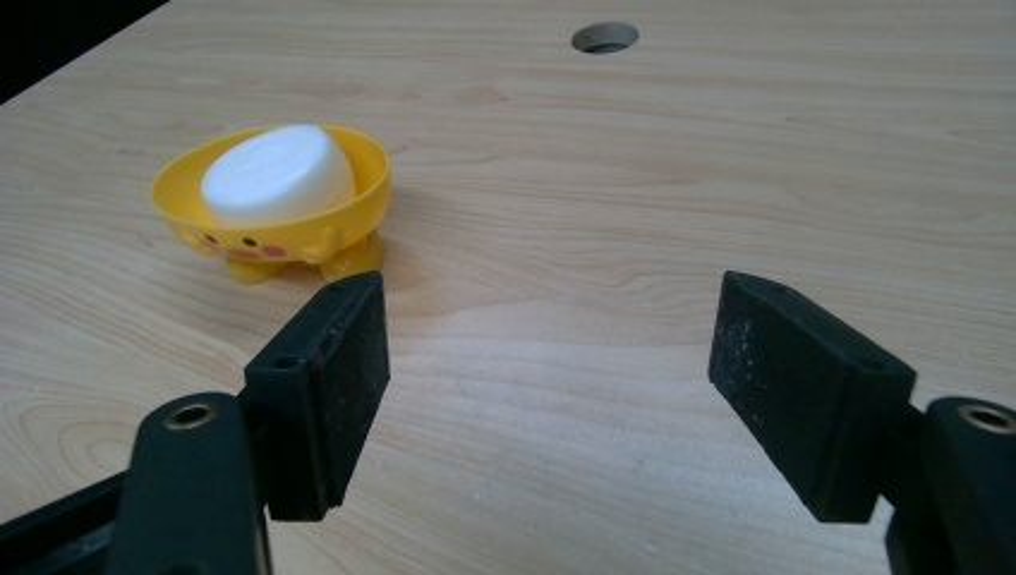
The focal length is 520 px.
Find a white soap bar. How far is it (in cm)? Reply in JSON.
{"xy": [281, 178], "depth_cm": 22.4}
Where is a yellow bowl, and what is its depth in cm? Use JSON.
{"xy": [329, 240], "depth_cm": 22.6}
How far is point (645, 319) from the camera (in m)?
0.225
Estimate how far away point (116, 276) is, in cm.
30.3
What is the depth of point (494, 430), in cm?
20.4
